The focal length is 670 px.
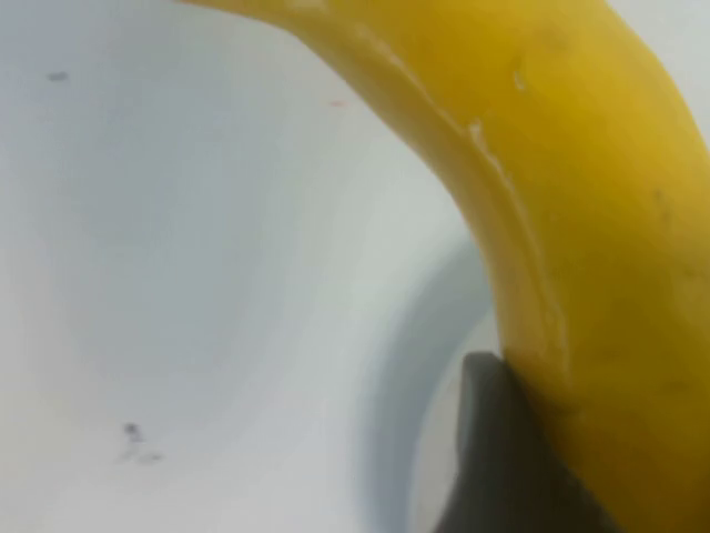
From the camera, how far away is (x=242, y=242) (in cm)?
24.4

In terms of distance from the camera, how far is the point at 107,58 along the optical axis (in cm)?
24.7

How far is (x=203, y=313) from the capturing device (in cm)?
24.3

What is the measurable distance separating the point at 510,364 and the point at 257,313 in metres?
0.146

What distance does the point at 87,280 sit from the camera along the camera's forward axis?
0.792 feet

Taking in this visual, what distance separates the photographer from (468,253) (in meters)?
0.245

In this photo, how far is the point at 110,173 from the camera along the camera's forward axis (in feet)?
0.804

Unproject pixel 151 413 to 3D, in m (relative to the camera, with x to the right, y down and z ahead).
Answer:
(-0.072, 0.047, 0.241)

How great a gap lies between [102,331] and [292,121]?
0.335 ft

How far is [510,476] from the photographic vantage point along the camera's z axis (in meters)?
0.081

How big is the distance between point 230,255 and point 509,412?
16.5cm

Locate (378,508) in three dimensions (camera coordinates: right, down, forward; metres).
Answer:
(0.009, 0.081, 0.241)

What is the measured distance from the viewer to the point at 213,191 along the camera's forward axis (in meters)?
0.246

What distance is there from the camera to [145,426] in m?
0.241

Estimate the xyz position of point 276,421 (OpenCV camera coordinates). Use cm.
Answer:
(-2.7, 5.0, 24.2)

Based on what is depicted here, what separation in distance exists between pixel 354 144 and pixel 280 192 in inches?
1.28

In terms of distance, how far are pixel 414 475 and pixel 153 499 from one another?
0.304ft

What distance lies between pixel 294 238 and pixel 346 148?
0.126ft
